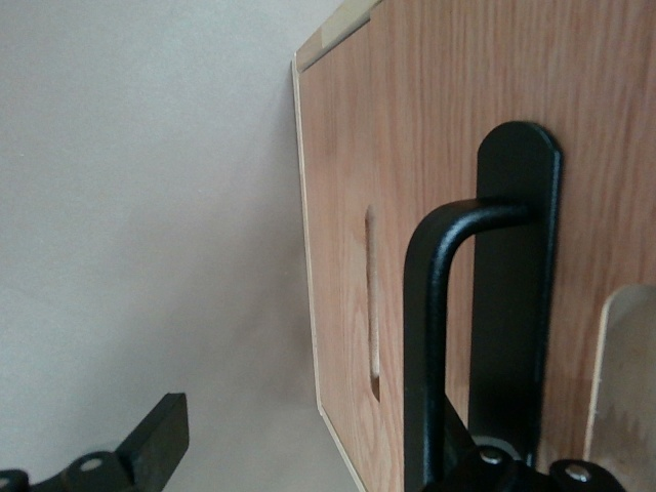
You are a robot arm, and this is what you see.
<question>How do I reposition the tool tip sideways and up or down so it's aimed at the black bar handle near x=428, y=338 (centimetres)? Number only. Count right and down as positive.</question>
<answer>[3.7, -4.0]</answer>
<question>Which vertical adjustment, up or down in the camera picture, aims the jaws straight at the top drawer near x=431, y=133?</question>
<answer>up</answer>
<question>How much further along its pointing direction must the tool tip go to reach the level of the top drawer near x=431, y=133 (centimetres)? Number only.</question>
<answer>0.9</answer>
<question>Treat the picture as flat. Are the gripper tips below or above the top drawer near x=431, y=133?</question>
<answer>below</answer>
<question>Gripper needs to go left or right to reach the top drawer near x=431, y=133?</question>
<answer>right</answer>
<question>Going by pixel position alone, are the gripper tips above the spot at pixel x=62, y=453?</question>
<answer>yes</answer>
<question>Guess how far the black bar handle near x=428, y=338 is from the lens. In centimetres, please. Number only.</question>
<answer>10.1</answer>
